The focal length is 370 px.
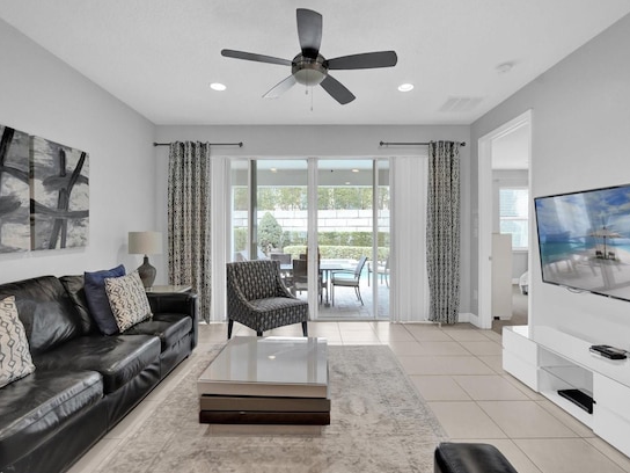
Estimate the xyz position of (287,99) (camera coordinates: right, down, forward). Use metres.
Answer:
(-0.31, -1.53, 4.09)

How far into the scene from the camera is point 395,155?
513cm

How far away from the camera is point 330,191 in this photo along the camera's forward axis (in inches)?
207

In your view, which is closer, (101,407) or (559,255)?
(101,407)

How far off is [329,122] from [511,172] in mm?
5481

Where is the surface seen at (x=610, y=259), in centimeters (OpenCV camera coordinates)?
(199, 15, 248)

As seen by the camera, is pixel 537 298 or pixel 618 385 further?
pixel 537 298

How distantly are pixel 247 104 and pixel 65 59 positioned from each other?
1763 mm

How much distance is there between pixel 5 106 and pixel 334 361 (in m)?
3.36

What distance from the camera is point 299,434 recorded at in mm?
2273

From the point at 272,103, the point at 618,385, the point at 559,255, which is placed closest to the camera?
the point at 618,385

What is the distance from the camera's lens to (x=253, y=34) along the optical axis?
277 cm

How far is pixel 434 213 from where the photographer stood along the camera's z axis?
5.03m

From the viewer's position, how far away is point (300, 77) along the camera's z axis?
2542mm

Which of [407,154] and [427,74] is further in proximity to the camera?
[407,154]

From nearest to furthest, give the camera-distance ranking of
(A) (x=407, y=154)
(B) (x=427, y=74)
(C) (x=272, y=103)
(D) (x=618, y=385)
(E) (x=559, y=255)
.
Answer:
(D) (x=618, y=385) → (E) (x=559, y=255) → (B) (x=427, y=74) → (C) (x=272, y=103) → (A) (x=407, y=154)

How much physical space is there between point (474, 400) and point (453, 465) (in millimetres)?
2254

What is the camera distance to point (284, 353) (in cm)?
280

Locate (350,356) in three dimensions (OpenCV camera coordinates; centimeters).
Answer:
(35, 121, 370)

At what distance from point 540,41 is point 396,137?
2.36 m

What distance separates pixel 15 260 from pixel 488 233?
4.96 m

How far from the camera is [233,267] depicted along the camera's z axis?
4221 mm

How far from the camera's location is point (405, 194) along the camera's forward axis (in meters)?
5.15
